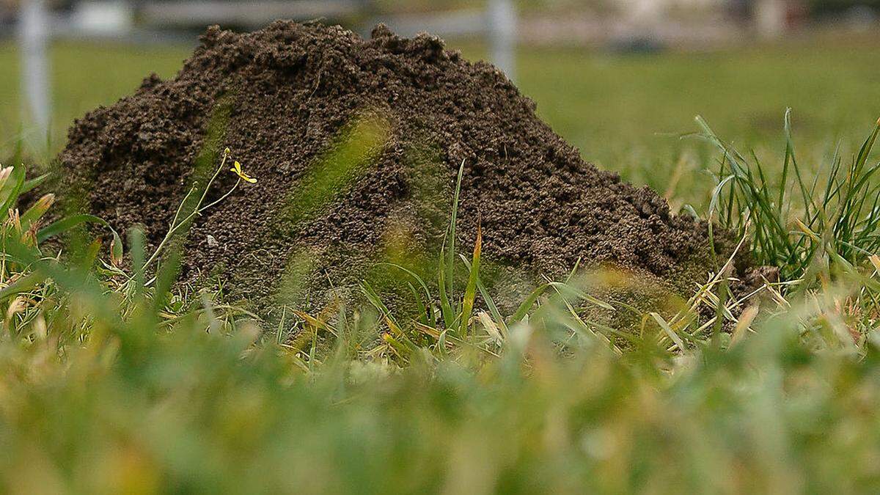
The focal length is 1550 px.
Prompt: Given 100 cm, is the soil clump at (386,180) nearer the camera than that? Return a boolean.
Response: true

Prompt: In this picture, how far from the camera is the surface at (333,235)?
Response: approximately 80.4 cm

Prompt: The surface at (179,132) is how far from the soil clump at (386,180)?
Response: approximately 13.6 cm

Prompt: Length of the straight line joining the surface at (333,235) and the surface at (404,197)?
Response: approximately 4.5 cm

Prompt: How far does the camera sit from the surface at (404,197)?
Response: approximately 82.2 cm

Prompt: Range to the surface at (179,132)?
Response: approximately 87.7 cm

